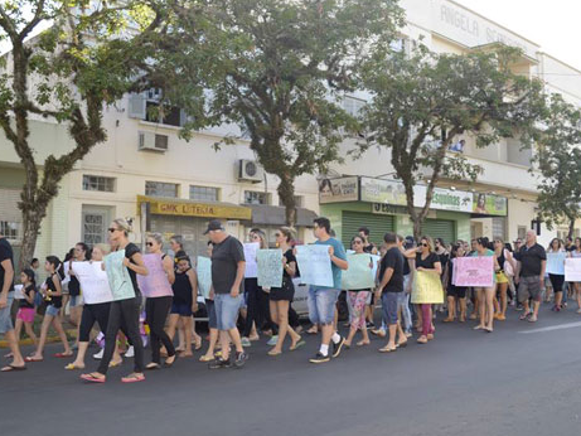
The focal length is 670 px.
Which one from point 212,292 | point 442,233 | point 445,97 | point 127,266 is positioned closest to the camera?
point 127,266

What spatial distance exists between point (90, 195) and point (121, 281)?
10560 millimetres

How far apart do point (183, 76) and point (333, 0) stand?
396 centimetres

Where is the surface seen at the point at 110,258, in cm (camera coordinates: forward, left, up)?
(803, 213, -48)

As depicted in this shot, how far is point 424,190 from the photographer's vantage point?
1007 inches

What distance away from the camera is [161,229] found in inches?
757

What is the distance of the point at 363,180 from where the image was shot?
2286 centimetres

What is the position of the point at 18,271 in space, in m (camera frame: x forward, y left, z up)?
(13.95, 5.59, -1.10)

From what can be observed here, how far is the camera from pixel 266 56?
50.1 ft

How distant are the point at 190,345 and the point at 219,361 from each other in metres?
1.51

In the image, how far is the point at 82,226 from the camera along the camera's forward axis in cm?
1805

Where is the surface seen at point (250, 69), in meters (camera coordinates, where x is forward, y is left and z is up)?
(14.55, 0.87, 3.20)

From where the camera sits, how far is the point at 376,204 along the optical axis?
82.7 feet

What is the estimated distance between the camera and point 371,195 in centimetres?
2320

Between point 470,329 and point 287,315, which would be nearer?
point 287,315

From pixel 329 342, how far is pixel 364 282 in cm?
158

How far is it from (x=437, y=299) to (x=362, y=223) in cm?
1438

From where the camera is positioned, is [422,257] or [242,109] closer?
[422,257]

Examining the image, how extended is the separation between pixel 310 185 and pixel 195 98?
949 cm

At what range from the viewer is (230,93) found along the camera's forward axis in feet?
54.2

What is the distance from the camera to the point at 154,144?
61.8 feet

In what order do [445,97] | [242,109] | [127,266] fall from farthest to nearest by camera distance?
[445,97] → [242,109] → [127,266]
